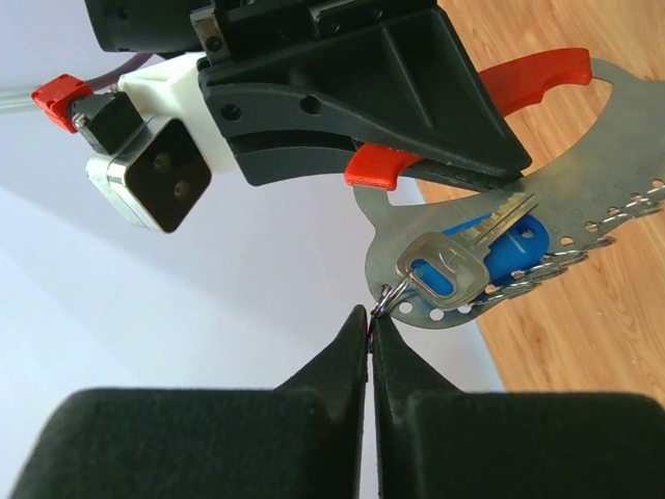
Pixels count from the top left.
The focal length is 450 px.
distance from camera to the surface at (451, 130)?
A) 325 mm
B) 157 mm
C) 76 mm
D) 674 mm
B)
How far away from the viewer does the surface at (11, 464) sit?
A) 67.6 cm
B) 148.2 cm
A)
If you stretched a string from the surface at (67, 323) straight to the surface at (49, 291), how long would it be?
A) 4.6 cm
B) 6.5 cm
B)
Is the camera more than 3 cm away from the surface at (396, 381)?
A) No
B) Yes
B)
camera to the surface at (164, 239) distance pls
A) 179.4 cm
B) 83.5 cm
B)
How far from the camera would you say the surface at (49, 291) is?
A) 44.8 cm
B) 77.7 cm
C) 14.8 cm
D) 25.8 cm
B)
